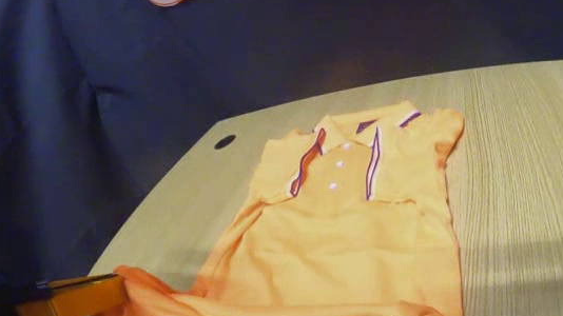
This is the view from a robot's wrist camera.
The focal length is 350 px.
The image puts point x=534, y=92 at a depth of 15.7 inches.
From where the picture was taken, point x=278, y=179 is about 18.7 inches away.
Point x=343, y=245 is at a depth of 12.2 inches.
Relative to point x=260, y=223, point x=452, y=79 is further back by 5.6 inches.
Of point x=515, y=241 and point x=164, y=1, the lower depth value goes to point x=515, y=241.
